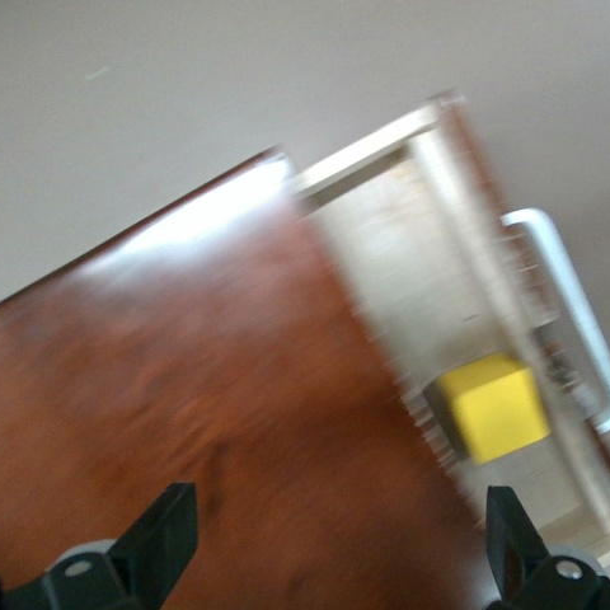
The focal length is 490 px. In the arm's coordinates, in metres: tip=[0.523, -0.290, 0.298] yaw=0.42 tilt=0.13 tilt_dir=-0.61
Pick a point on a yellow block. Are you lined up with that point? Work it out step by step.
Yellow block: at (492, 399)
Going straight down, the gripper lands at: (341, 394)
Gap right in the image ~ 0.091 m
Gap up in the image ~ -0.021 m
Image right, in the arm's axes = (cos(yaw), sin(yaw)) = (cos(0.42), sin(0.42)) = (0.913, 0.408)
Image up, in the arm's axes = (-sin(yaw), cos(yaw)) = (-0.408, 0.913)
Move = gap right * image right + gap up * image up = 0.091 * (0.913, 0.408) + (-0.021) * (-0.408, 0.913) = (0.092, 0.018) m
Target = tip + move = (0.523, -0.290) + (0.092, 0.018) = (0.615, -0.272) m
Length of the move = sqrt(0.092**2 + 0.018**2) = 0.094 m
Lined up (within 0.02 m)? 0.094 >= 0.02, so no
